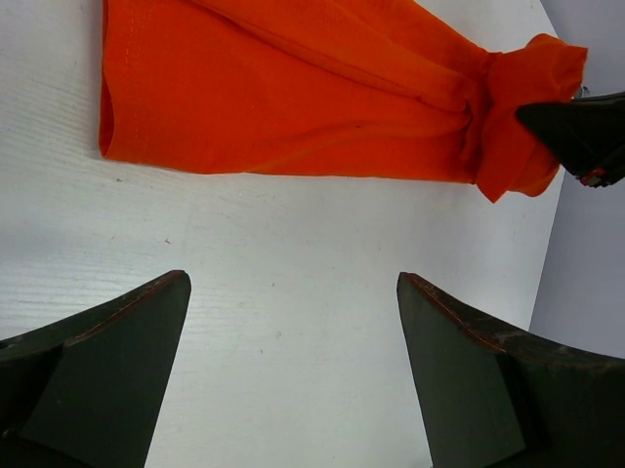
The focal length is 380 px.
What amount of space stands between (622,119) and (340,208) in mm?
245

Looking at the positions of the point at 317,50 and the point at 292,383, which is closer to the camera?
the point at 317,50

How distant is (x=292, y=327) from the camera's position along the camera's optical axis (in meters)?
0.328

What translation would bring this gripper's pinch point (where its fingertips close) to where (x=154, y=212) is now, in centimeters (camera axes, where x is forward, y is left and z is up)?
(8.6, 8.7, 3.3)

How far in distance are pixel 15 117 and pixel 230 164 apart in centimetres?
11.7

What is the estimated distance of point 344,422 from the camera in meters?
0.400

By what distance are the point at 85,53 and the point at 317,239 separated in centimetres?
20.7

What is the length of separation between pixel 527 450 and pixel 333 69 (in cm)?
28.2

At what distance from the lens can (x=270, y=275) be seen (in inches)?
11.92

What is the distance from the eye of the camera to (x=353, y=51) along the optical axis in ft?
0.973

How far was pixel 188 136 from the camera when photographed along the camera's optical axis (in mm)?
236

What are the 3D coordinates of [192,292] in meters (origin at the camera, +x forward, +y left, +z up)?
(0.261, 0.077, -0.037)

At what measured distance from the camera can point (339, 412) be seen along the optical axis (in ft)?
1.282

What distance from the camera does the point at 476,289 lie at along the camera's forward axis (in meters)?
0.558

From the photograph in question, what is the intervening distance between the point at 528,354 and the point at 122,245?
217mm

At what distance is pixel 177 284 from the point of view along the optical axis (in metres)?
0.137

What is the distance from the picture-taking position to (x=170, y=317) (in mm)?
130

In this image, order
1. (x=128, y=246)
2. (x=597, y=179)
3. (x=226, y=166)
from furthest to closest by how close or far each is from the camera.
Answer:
(x=597, y=179), (x=226, y=166), (x=128, y=246)

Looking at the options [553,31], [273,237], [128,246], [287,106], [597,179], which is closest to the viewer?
[128,246]

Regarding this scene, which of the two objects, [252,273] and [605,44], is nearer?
[252,273]

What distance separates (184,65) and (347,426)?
14.55 inches

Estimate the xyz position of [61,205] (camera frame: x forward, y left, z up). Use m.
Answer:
(0.202, 0.130, 0.017)

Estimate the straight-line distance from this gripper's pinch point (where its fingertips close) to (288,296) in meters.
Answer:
0.173

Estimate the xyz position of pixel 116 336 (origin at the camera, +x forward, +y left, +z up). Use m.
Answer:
(0.095, 0.047, -0.025)

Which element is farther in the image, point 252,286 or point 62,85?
point 252,286

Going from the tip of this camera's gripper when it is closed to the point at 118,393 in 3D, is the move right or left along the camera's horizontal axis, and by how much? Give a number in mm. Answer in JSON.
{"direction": "left", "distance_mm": 42}

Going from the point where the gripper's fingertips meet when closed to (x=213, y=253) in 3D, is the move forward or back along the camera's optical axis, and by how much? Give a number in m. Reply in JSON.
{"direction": "forward", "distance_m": 0.117}
